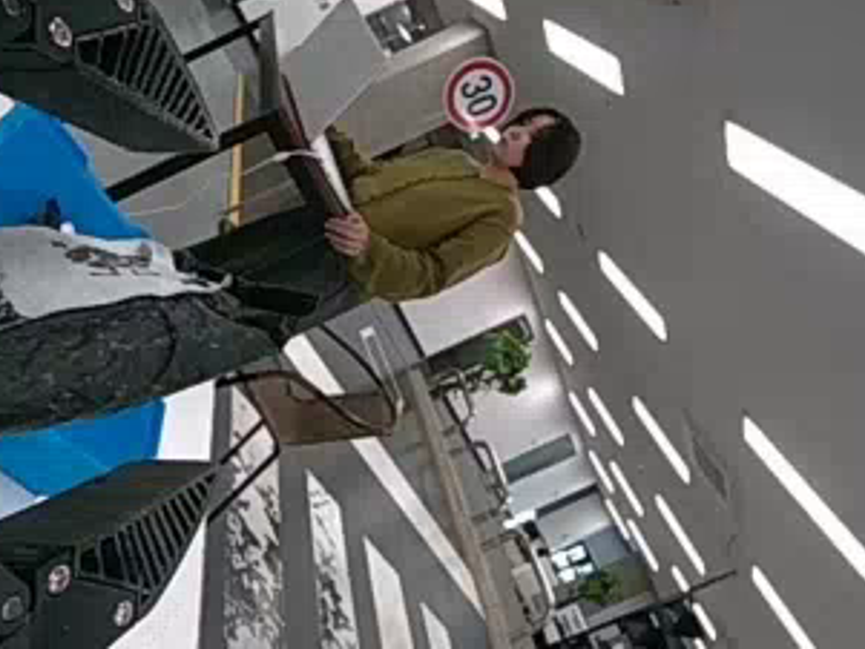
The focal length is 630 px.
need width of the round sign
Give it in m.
Somewhere near 0.45 metres.
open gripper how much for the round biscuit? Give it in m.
I don't see any round biscuit in this image.
